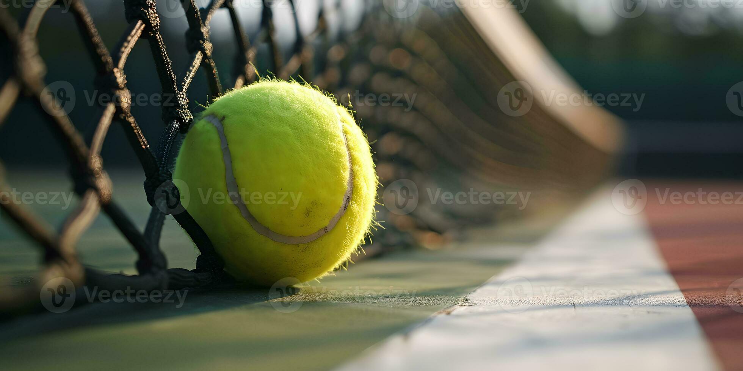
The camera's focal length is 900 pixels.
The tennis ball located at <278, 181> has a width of 6.7 centimetres.
